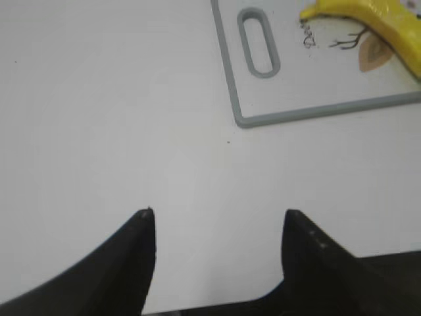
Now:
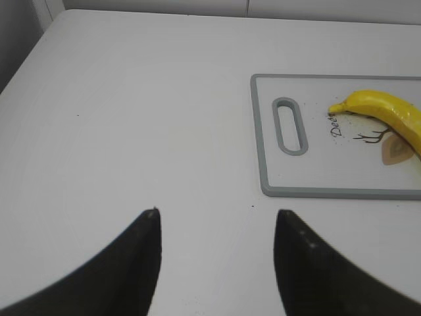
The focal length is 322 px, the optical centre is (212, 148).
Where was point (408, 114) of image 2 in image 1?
[387, 8]
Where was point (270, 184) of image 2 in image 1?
[243, 116]
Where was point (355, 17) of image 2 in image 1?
out of view
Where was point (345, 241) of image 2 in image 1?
[325, 162]
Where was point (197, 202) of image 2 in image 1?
[170, 147]
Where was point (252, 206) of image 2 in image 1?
[228, 142]
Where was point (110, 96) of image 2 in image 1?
[50, 38]
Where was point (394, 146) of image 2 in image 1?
[372, 48]
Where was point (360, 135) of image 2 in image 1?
[335, 42]
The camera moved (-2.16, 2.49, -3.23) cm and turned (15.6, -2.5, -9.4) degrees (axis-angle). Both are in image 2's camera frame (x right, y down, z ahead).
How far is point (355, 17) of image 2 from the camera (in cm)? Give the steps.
Same point in image 1: out of view, so can't triangulate
Depth ≈ 66.0 cm
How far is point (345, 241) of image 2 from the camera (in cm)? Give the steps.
Same point in image 1: (325, 162)
Lens distortion: small
Without the rotation = (325, 162) rotated by (-15.6, 2.5, 9.4) degrees = (337, 275)
Parallax in y = 275 - 241 = 34 px
Pixels from centre = 275 - 148 = 127 px
Depth = (focal length × move down - pixels from centre × move ahead) / parallax = (322 × 2.49 - 127 × (-3.23)) / 34 = (801.78 - (-410.21)) / 34 = 1211.99 / 34 = 35.6 cm
